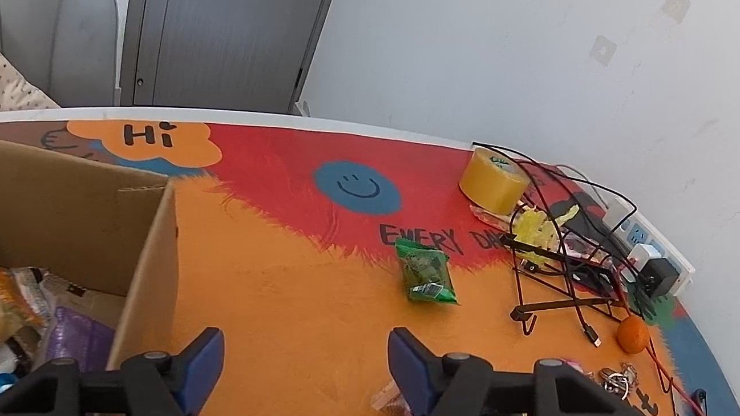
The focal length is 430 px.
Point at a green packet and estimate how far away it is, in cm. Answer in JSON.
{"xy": [427, 281], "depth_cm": 31.8}
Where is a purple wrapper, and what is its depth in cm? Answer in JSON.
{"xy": [79, 338], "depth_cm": 17.3}
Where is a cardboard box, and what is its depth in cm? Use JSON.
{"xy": [98, 225], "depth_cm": 21.5}
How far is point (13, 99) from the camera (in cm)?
63.6
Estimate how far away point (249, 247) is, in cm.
33.0
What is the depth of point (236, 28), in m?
1.73
